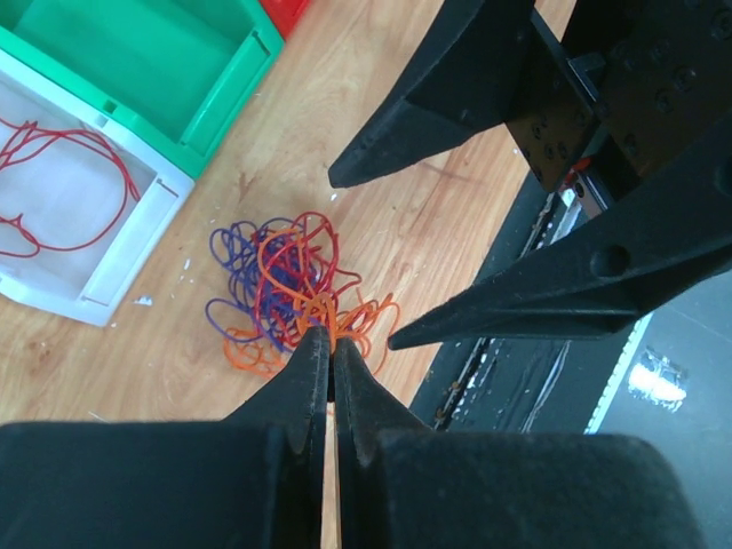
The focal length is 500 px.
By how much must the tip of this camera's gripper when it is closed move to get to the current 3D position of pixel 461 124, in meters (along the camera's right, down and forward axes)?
(0.048, -0.079, 0.048)

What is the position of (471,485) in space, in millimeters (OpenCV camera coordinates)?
(7, 14, 32)

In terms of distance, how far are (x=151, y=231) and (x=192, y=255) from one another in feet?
0.148

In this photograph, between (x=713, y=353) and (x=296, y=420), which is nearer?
(x=296, y=420)

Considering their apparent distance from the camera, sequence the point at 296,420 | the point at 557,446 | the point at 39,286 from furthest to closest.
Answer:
the point at 39,286, the point at 296,420, the point at 557,446

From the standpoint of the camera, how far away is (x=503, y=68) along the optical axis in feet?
0.586

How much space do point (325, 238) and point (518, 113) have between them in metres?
0.221

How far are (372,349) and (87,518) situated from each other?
0.378 m

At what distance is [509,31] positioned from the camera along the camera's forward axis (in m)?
0.164

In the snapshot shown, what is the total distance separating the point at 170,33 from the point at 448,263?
0.283 m

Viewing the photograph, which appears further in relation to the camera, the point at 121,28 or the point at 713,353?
the point at 713,353

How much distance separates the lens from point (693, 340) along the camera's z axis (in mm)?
474

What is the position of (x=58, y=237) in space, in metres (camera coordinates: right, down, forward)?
(-0.224, -0.027, 0.344)

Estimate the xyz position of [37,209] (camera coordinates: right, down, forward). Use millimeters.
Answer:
(-239, -47, 341)

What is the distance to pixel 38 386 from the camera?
344mm

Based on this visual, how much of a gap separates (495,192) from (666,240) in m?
0.324

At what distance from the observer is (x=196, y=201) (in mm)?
371

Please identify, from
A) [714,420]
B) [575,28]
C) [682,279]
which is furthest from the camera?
[714,420]

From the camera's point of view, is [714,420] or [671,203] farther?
[714,420]

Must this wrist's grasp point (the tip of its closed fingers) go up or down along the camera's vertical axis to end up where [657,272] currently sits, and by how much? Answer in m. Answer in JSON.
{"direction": "up", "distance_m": 0.020}

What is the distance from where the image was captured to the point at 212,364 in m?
0.374

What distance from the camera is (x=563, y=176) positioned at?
7.31 inches

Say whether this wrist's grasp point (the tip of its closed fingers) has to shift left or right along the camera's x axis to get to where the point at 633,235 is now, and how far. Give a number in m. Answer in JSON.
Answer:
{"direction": "right", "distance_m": 0.074}

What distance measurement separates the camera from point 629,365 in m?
0.458

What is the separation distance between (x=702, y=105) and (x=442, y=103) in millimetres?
83

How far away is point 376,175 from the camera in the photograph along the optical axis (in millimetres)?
204

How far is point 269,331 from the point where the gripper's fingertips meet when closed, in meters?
0.235
